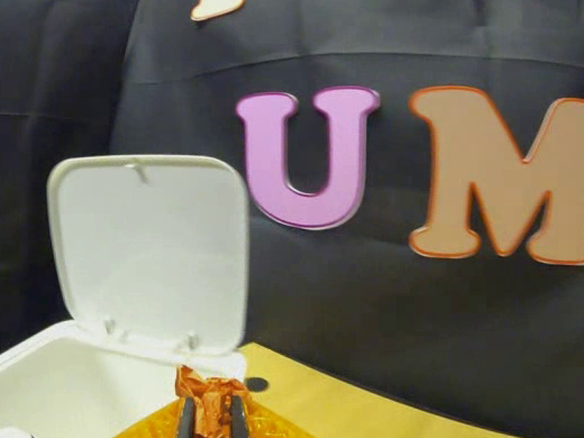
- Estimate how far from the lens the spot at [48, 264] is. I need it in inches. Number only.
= 36.3
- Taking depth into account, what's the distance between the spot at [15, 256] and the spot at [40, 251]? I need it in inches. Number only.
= 3.3
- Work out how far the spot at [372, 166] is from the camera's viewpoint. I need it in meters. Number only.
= 0.674
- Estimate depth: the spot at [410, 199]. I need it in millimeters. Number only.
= 643
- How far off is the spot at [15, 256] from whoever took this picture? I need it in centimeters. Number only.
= 84.6
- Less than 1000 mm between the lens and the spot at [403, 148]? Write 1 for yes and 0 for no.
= 1
